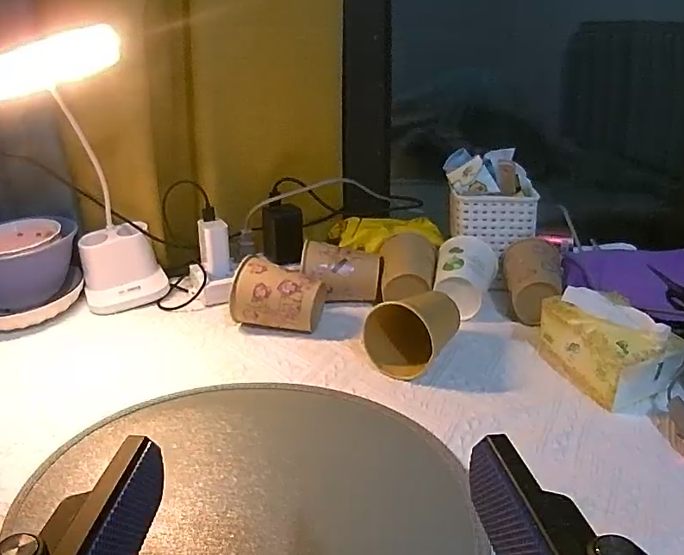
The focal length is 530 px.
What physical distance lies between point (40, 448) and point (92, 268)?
0.938ft

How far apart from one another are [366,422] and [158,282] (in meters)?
0.342

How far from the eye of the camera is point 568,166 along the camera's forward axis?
2.767 feet

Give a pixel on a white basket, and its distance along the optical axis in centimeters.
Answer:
[494,212], 58.9 centimeters

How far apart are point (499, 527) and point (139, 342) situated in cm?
48.5

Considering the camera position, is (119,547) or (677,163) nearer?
(119,547)

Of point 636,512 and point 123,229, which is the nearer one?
point 636,512

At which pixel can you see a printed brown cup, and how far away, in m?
(278, 293), 0.514 m

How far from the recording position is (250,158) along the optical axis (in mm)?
624

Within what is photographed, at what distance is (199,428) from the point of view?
387 millimetres

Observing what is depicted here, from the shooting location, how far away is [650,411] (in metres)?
0.383

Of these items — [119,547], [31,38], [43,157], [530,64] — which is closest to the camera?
[119,547]

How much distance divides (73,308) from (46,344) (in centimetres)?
8.6

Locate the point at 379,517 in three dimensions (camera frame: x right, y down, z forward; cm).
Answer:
(2.4, 14.8, 30.5)

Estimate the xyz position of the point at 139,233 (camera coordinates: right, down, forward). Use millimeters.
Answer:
(-246, -55, 612)

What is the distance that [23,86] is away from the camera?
41.4 cm

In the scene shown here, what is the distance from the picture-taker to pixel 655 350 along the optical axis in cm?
37.7

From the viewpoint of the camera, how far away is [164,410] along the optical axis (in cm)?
40.7

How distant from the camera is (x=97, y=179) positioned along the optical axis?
588 mm

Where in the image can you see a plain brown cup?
[410,334]

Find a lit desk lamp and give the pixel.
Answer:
[41,63]

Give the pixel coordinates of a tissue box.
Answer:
[612,354]
